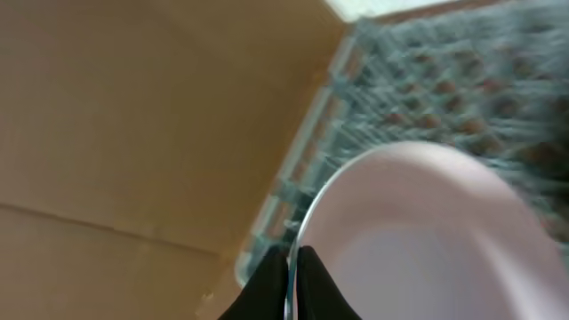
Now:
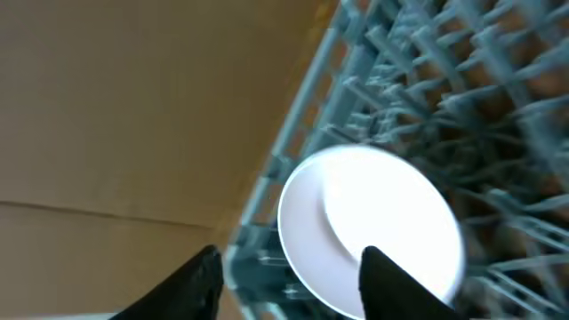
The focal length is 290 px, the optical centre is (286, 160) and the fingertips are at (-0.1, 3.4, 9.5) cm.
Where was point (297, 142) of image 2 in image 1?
[298, 171]
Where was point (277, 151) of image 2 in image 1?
[285, 176]
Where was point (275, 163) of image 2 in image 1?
[281, 185]
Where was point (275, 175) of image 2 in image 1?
[283, 195]
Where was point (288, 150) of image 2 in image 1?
[293, 176]
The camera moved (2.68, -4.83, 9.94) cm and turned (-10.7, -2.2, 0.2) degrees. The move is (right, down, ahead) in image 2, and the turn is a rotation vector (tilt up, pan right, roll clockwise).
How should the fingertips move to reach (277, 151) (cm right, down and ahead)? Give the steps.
Match in image 1: (285, 176)
Lens distortion: small
Without the rotation = (285, 176) rotated by (10.7, 2.2, -0.2) degrees = (296, 122)
Shift in y = 122 - 151 = -29 px
Pixels from centre = 122 - 160 = -38 px
Depth = (focal length × move down - pixels from centre × move ahead) / shift = (290 × (-4.83) - (-38) × 9.94) / (-29) = (-1400.7 - (-377.72)) / (-29) = -1022.98 / (-29) = 35.3 cm
Right of the camera = (x - centre x) × depth / focal length = (277 - 286) × 35.3 / 290 = -1.1 cm
Down from the camera = (y - centre y) × depth / focal length = (151 - 160) × 35.3 / 290 = -1.1 cm
From the fingertips = (right, down, depth) - fingertips = (-1.1, -1.1, 35.3) - (-0.1, 3.4, 9.5) = (-1.0, -4.5, 25.8) cm
Between the fingers? no
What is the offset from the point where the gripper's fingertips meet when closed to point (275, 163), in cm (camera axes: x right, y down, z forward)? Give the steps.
Match in image 1: (281, 185)
Lens distortion: small
Without the rotation = (281, 185) rotated by (10.7, 2.2, -0.2) degrees = (292, 131)
Shift in y = 131 - 163 = -32 px
Pixels from centre = 131 - 160 = -29 px
Depth = (focal length × move down - pixels from centre × move ahead) / shift = (290 × (-4.83) - (-29) × 9.94) / (-32) = (-1400.7 - (-288.26)) / (-32) = -1112.44 / (-32) = 34.8 cm
Right of the camera = (x - centre x) × depth / focal length = (275 - 286) × 34.8 / 290 = -1.3 cm
Down from the camera = (y - centre y) × depth / focal length = (163 - 160) × 34.8 / 290 = 0.4 cm
From the fingertips = (right, down, depth) - fingertips = (-1.3, 0.4, 34.8) - (-0.1, 3.4, 9.5) = (-1.2, -3.0, 25.3) cm
Between the fingers? no
